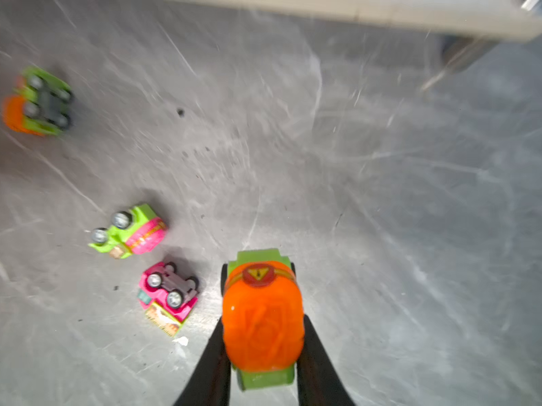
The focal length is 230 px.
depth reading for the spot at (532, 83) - 20 cm
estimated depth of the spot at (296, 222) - 21 cm
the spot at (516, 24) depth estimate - 14 cm
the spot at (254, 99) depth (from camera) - 21 cm
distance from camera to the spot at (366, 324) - 20 cm
